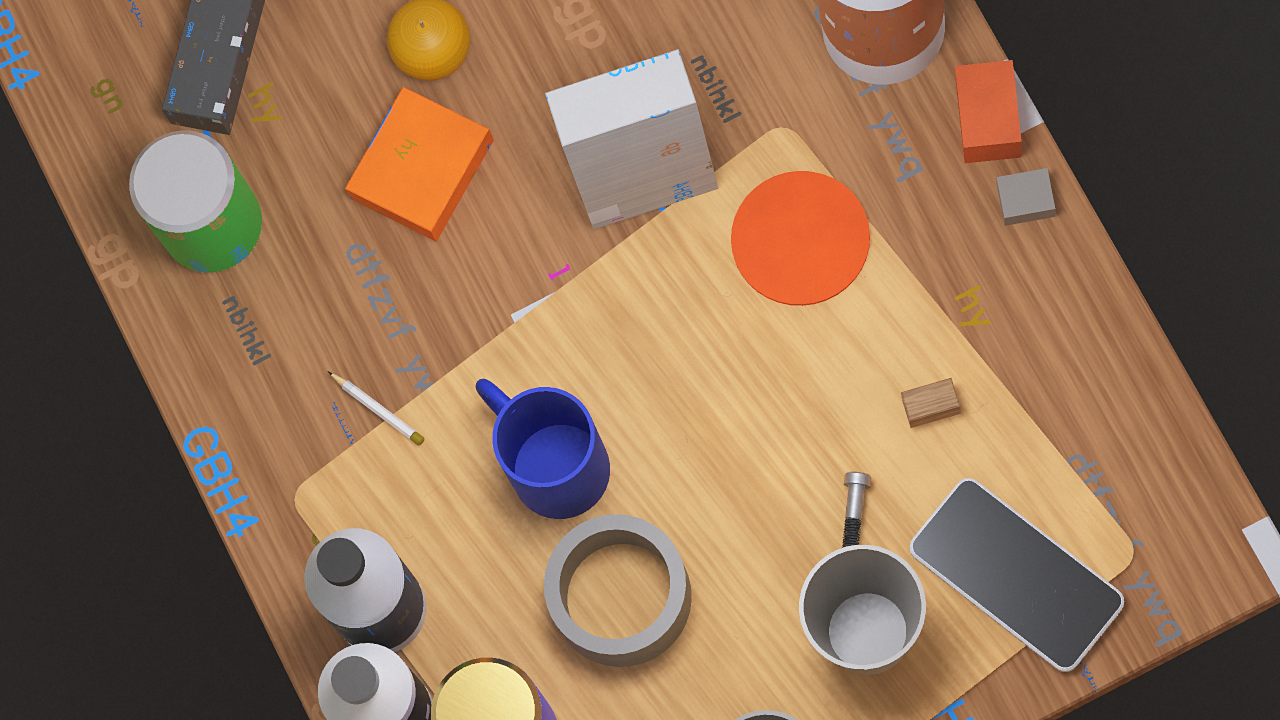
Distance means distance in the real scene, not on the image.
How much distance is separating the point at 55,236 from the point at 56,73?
0.890 m

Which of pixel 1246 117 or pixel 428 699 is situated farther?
pixel 1246 117

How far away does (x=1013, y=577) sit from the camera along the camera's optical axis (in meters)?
2.667

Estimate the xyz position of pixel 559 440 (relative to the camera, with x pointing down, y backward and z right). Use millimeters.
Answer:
(56, -2727, -56)

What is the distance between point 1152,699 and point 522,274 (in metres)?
0.986

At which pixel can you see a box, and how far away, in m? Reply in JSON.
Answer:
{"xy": [633, 139], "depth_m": 2.609}

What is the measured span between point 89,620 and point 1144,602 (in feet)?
4.207

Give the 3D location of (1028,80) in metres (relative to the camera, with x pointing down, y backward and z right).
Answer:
(-0.263, -3.661, 0.365)

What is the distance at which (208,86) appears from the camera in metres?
2.788

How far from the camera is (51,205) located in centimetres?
372.3

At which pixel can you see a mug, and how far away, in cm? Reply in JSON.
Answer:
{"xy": [548, 449], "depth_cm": 272.6}

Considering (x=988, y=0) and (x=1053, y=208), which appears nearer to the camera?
(x=1053, y=208)

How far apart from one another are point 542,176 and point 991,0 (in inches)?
39.69

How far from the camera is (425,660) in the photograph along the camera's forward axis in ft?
8.859

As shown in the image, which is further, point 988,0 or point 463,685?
point 988,0

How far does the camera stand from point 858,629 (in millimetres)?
2673

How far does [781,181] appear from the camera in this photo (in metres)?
2.759

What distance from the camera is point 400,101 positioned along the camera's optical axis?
9.118ft

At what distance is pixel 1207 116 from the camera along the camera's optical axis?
3635 mm
